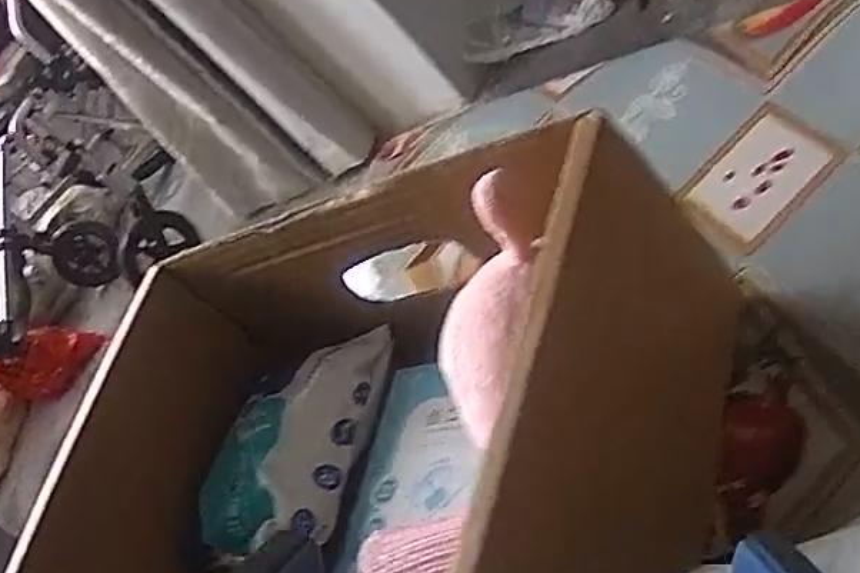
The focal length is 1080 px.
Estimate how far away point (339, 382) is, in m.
0.534
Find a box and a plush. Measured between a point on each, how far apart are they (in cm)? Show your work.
Box: at (590, 506), depth: about 34.5 cm
Plush: at (487, 313), depth: about 40.2 cm
Difference across the image: about 7.1 cm
Depth difference = 40.2 - 34.5 = 5.7 cm
Total distance = sqrt(difference across the image^2 + depth difference^2) = sqrt(7.1^2 + 5.7^2) = 9.1 cm
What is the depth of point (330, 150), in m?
1.764
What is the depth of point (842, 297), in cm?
42.2
